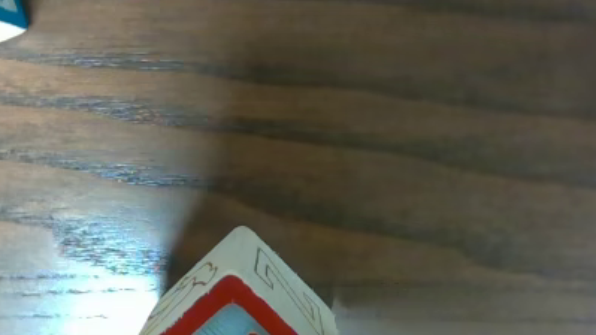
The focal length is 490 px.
Q: What's the depth to the spot at pixel <303, 293>? In inches, please.
A: 4.0 inches
Q: From the camera, how far is the spot at pixel <245, 144>? In inches, please.
A: 4.2 inches
Q: What's the 3D distance the spot at pixel <303, 293> to the spot at pixel <88, 295>? In inches, please.
A: 2.0 inches
Q: the depth at the spot at pixel <251, 47>? In inches, please.
A: 4.1 inches
Q: Guess how far the spot at pixel <557, 39> is from the lens. In inches, please.
A: 4.2 inches
Q: For this image, determine the depth of the spot at pixel <14, 332>. In inches, please.
A: 4.3 inches
Q: Is the camera more than 9 inches away from the spot at pixel <88, 295>?
A: no
Q: Estimate depth: the spot at pixel <324, 237>. In inches, please.
A: 4.3 inches
